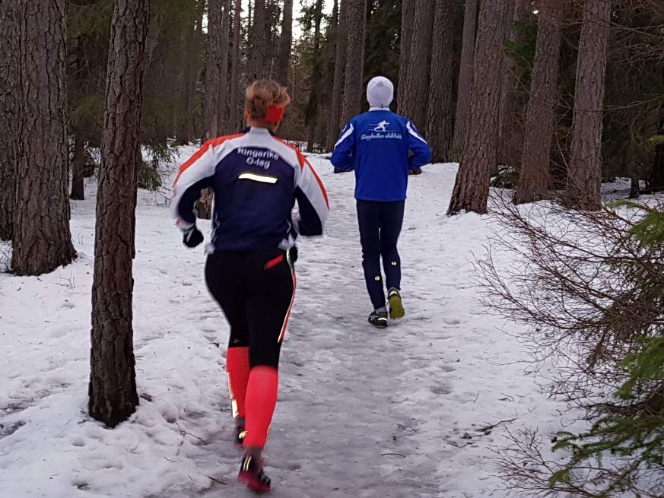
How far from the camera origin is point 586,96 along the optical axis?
12911mm

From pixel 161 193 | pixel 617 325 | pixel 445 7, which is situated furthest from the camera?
pixel 445 7

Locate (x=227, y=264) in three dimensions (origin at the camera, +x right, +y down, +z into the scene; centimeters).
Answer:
(-55, 8, 466)

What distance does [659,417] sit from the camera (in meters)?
3.06

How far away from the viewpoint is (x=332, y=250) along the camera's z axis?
1210 cm

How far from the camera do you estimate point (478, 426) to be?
18.0ft

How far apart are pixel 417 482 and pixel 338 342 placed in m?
2.73

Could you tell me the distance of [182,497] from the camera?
4.43 metres

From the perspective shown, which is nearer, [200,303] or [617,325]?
[617,325]

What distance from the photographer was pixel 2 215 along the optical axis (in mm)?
10288

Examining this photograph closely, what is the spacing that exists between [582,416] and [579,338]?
93 centimetres

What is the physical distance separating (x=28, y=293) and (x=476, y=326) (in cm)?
410

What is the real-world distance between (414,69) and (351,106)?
3529mm

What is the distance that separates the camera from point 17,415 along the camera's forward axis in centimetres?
530

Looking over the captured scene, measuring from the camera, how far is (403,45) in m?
24.6

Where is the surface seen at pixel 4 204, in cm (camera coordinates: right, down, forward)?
(-385, -53, 1030)

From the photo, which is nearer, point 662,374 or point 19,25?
point 662,374

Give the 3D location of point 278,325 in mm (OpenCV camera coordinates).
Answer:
(-287, 411, 4745)

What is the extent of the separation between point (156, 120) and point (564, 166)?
11145 millimetres

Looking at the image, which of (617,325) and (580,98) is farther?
(580,98)

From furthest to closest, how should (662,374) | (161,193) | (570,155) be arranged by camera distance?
1. (161,193)
2. (570,155)
3. (662,374)

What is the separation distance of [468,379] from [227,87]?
33.6m

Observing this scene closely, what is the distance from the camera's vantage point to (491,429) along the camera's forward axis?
5.35 metres
